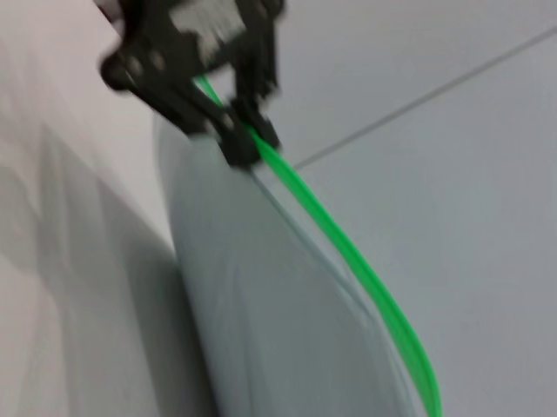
**Question:** what depth is point column 412, row 225 at
**Answer:** 499 mm.

**Question:** what depth is point column 427, row 65 at
**Answer:** 566 mm.

**Question:** what depth is point column 357, row 29 at
**Answer:** 613 mm.

